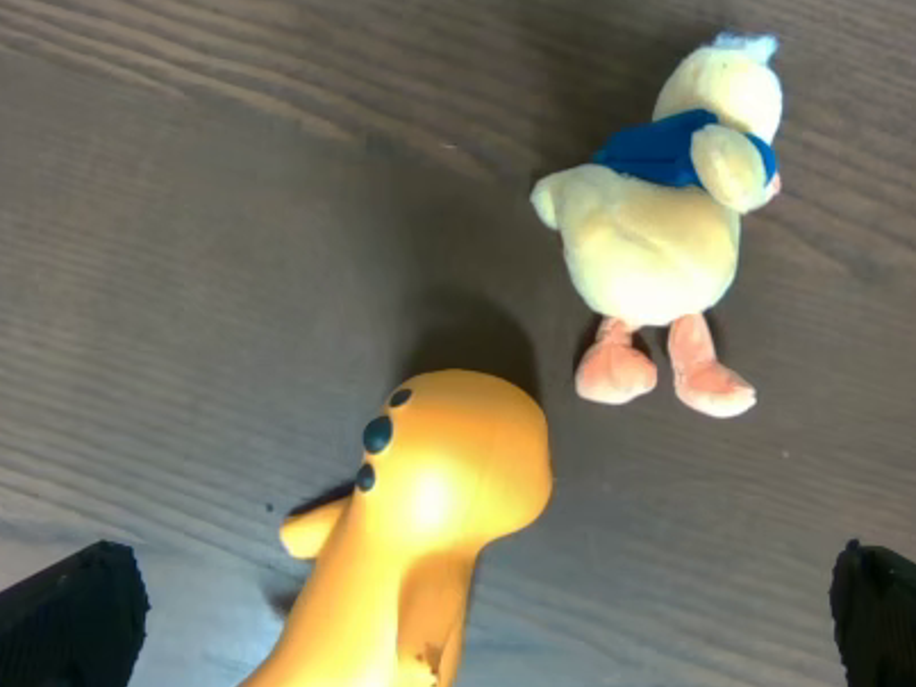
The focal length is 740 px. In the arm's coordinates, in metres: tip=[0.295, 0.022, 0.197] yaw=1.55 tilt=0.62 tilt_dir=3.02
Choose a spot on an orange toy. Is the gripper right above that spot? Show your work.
Orange toy: at (453, 483)
Going straight down, the gripper lands at: (444, 499)
Offset right in the picture ≈ 0.004 m
Offset up in the picture ≈ 0.005 m
Picture right, in the arm's axes = (cos(yaw), sin(yaw)) = (cos(1.55), sin(1.55)) = (0.021, 1.000)
Picture up, in the arm's axes = (-sin(yaw), cos(yaw)) = (-1.000, 0.021)
Move = offset right × picture right + offset up × picture up = 0.004 × (0.021, 1.000) + 0.005 × (-1.000, 0.021) = (-0.005, 0.004) m
Goal = tip + move = (0.295, 0.022) + (-0.005, 0.004) = (0.290, 0.026) m
Length of the move = √((-0.005)² + 0.004²) = 0.006 m
Lined up (within 0.02 m)? 0.006 < 0.02, so yes
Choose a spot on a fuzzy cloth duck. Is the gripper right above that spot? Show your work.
Fuzzy cloth duck: at (644, 210)
Going straight down, the gripper lands at: (444, 499)
Offset right in the picture ≈ 0.067 m
Offset up in the picture ≈ 0.098 m
Picture right, in the arm's axes = (cos(yaw), sin(yaw)) = (cos(1.55), sin(1.55)) = (0.021, 1.000)
Picture up, in the arm's axes = (-sin(yaw), cos(yaw)) = (-1.000, 0.021)
Move = offset right × picture right + offset up × picture up = 0.067 × (0.021, 1.000) + 0.098 × (-1.000, 0.021) = (-0.097, 0.069) m
Goal = tip + move = (0.295, 0.022) + (-0.097, 0.069) = (0.198, 0.091) m
Length of the move = √((-0.097)² + 0.069²) = 0.119 m
Lined up (within 0.02 m)? 0.119 ≥ 0.02, so no
